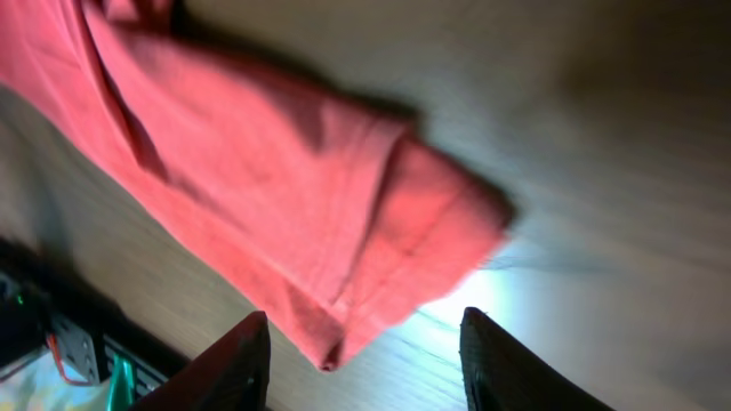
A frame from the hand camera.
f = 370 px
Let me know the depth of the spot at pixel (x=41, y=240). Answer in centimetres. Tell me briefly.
The distance from the camera to the spot at pixel (x=41, y=240) is 38 cm.
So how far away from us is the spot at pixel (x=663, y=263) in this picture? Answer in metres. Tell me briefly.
From the viewpoint of this photo, the spot at pixel (x=663, y=263) is 0.14 m away.
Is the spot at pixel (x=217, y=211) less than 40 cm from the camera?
yes
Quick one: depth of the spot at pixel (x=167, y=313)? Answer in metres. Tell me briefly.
The spot at pixel (x=167, y=313) sits 0.31 m from the camera.
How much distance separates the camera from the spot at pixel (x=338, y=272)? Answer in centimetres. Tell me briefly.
The spot at pixel (x=338, y=272) is at a depth of 19 cm.
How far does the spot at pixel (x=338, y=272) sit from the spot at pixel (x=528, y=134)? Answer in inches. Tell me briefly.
Going straight from the spot at pixel (x=528, y=134) to the spot at pixel (x=338, y=272) covers 4 in.
